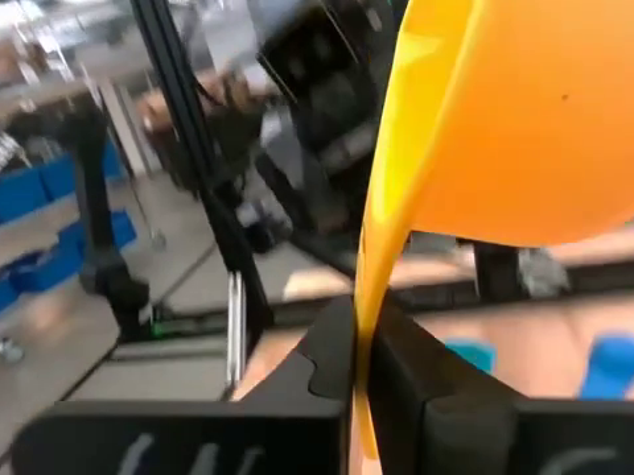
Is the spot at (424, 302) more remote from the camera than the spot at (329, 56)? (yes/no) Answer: yes
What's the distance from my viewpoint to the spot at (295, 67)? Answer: around 24.1 centimeters
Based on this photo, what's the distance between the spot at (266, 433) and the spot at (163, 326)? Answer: around 76.7 centimeters
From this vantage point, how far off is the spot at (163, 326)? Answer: around 74.0 centimeters
